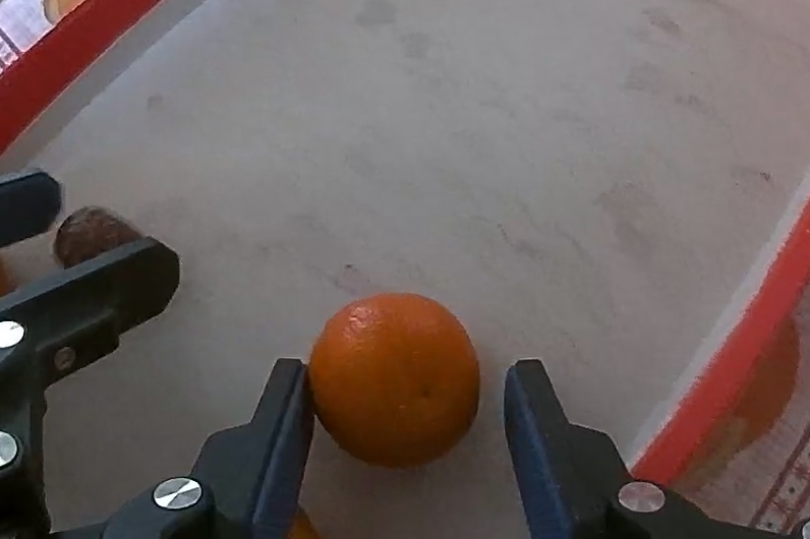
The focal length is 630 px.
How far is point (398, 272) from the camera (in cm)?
14.6
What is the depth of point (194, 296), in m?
0.151
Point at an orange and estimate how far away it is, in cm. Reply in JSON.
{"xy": [392, 362], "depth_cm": 10.9}
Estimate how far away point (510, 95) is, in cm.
16.4
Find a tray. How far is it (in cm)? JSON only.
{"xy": [516, 50], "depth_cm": 17.0}
